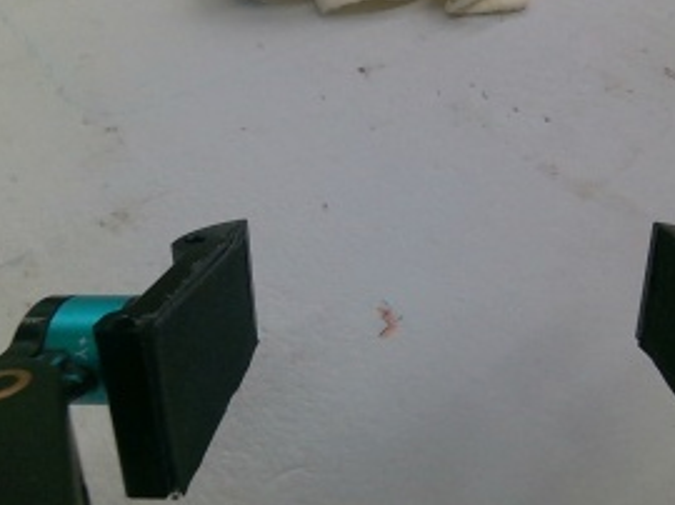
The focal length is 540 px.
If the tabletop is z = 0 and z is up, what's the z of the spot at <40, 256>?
Its height is 0.0 inches.
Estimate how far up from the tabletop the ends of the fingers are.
I'd estimate 2.1 inches.
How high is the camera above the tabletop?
The camera is at 5.6 inches.
